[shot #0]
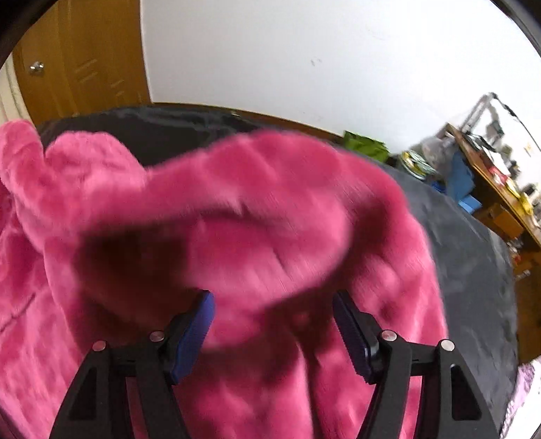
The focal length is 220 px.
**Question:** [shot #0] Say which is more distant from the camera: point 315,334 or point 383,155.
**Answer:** Farther: point 383,155

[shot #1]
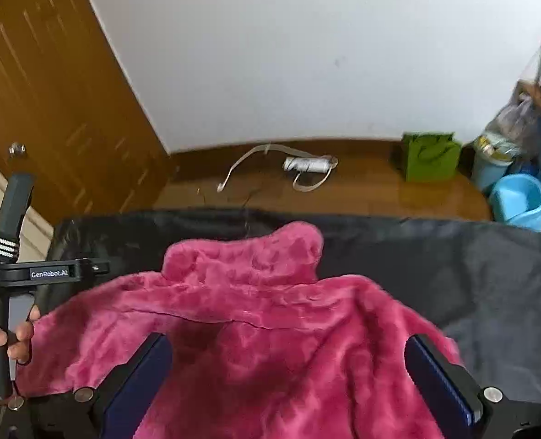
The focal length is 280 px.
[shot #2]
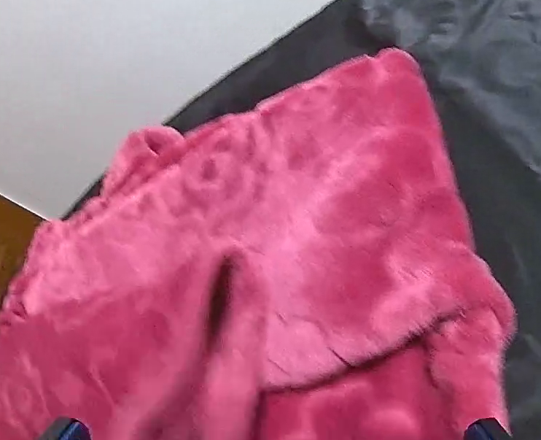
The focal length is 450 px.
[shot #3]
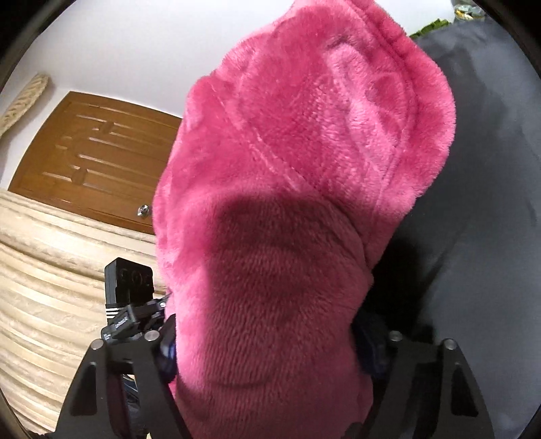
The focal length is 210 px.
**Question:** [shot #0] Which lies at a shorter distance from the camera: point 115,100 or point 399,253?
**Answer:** Point 399,253 is in front.

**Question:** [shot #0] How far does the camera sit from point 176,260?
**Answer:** 4 inches from the camera.

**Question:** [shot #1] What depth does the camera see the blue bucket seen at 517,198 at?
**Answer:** Around 39 inches.

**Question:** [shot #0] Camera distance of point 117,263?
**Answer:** Roughly 4 inches from the viewpoint.

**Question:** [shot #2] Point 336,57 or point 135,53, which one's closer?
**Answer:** The nearer one is point 336,57.

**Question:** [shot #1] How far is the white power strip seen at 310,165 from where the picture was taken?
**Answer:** That's 62 inches.

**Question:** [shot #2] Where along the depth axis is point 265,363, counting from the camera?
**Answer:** The depth is 8 inches.

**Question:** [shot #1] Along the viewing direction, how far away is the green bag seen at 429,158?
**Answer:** Roughly 49 inches from the viewpoint.

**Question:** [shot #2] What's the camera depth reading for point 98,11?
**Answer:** It's roughly 51 inches from the lens.

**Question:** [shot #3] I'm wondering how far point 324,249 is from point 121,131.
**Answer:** roughly 70 inches

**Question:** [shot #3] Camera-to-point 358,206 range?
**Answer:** Estimated at 3 inches.

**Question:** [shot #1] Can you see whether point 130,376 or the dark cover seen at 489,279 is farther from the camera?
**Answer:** The dark cover seen at 489,279 is the farther one.

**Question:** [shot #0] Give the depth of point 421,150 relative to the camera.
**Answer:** That's 46 inches.

